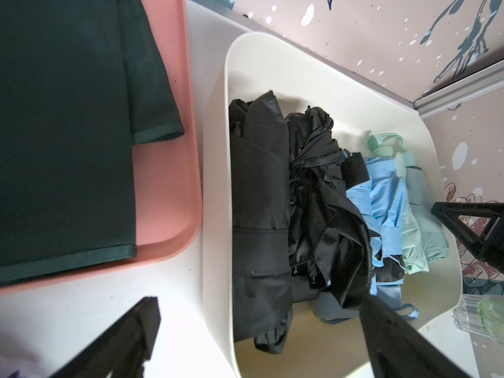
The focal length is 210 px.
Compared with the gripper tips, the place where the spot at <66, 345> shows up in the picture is lower.
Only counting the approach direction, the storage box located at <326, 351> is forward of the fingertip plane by 0.038 m.
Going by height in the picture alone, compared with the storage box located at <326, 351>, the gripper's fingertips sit higher.
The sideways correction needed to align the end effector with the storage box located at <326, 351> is 0.055 m right.
